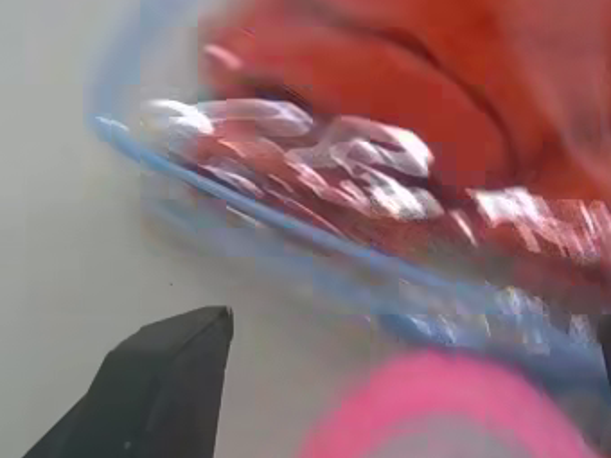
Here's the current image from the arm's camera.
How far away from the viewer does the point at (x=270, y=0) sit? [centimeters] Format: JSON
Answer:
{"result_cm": 25.1}
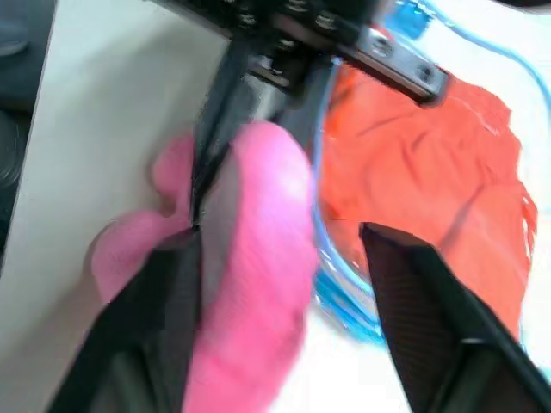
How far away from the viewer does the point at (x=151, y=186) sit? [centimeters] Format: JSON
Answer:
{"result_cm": 15.2}
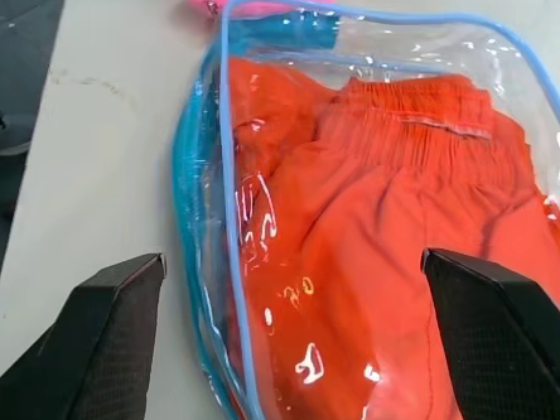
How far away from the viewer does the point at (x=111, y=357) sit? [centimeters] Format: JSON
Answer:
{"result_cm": 6.9}
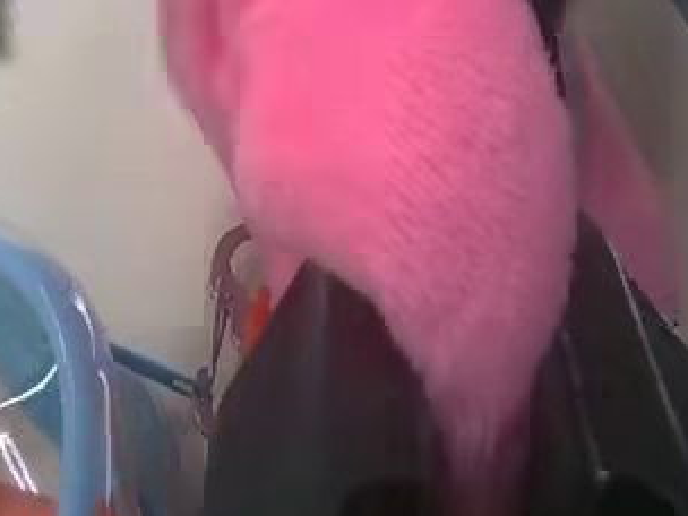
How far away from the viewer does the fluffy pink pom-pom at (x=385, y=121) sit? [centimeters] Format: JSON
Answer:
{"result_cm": 6.2}
